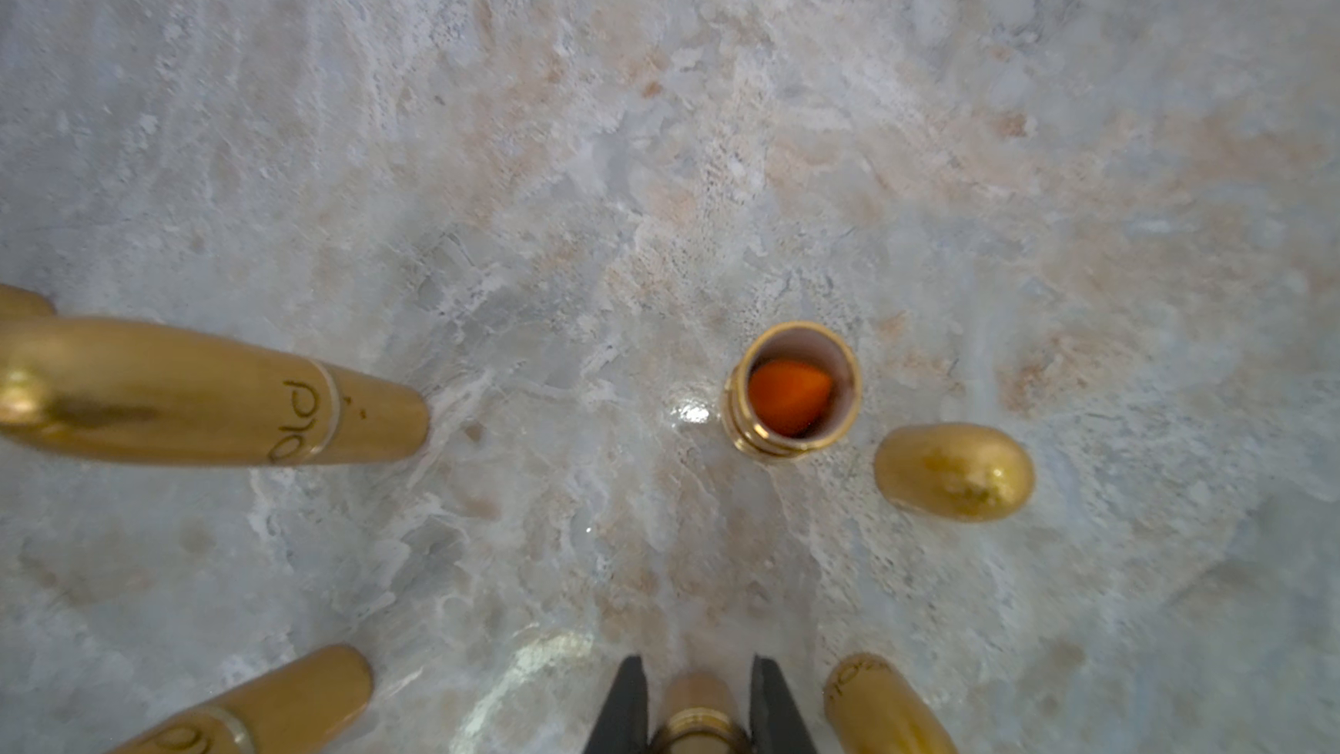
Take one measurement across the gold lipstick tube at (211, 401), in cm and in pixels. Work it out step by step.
True size ~ 1.8 cm
Endpoints: (207, 464), (216, 337)
Size in the image = sqrt((216 - 207)**2 + (464 - 337)**2) = 127 px
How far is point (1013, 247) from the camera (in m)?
0.131
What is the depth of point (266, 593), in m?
0.125
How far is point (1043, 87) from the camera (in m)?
0.137
